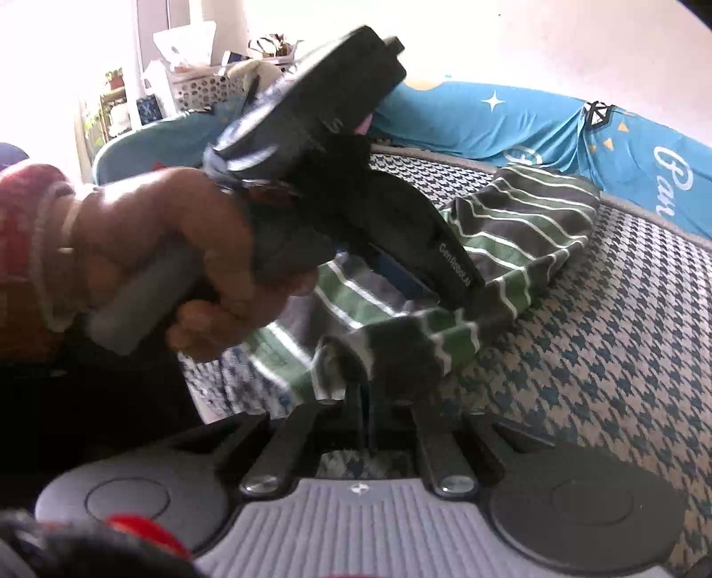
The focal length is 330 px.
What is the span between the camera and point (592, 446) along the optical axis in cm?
14.6

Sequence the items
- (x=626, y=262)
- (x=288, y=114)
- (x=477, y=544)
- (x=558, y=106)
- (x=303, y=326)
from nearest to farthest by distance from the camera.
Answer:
(x=477, y=544), (x=288, y=114), (x=303, y=326), (x=626, y=262), (x=558, y=106)

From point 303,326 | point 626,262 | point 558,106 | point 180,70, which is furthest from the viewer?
point 180,70

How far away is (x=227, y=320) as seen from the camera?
15.2 centimetres

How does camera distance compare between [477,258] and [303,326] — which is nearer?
[303,326]

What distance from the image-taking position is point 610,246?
0.311 meters

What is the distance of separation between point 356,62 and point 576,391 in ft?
0.739

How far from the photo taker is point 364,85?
130mm

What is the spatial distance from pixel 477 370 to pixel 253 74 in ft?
2.401

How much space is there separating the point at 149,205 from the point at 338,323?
161 mm

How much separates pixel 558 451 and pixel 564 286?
0.828 ft

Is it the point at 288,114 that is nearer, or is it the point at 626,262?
the point at 288,114

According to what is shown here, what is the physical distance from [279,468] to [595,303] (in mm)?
290

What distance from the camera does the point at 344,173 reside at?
139mm

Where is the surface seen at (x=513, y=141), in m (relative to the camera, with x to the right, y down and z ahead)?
(0.282, -0.309, 0.509)

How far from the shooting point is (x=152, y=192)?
0.110 meters

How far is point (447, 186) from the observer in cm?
47.0

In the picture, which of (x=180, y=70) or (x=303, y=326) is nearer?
(x=303, y=326)

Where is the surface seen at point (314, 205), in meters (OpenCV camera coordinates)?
(-0.021, -0.046, 0.142)

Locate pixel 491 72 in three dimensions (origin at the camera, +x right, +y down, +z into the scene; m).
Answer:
(0.282, -0.512, 0.543)

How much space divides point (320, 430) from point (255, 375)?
17.4 centimetres

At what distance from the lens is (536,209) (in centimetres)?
35.5

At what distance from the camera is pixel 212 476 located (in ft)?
0.182
